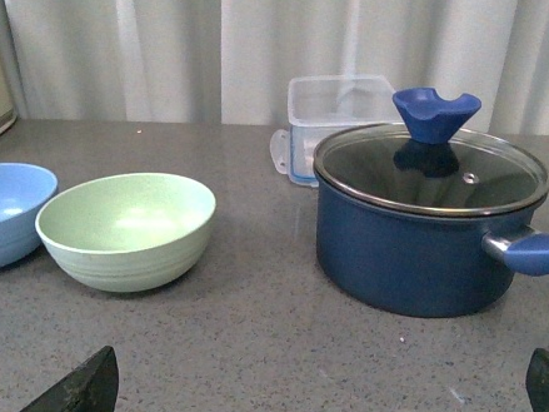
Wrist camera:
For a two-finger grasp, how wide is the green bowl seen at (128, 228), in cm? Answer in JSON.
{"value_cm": 12.3}

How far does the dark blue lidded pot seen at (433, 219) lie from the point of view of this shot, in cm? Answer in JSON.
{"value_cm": 30.6}

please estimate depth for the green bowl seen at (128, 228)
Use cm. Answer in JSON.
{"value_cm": 43.6}

